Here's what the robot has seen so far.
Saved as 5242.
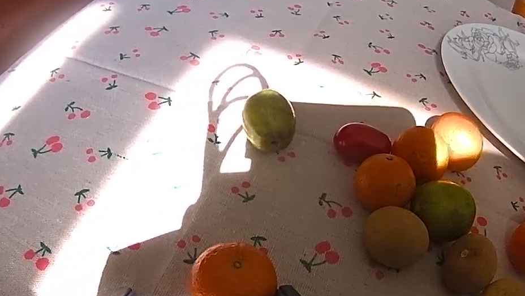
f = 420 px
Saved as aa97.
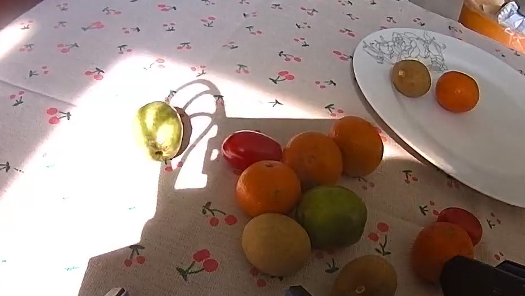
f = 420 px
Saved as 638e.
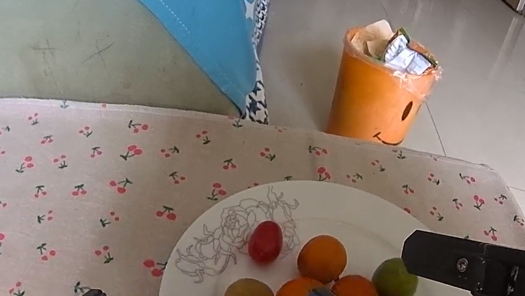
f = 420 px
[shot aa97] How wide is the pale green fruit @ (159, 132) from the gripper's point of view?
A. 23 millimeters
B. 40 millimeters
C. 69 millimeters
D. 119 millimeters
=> A
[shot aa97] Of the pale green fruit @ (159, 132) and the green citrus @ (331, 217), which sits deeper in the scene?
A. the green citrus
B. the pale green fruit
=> B
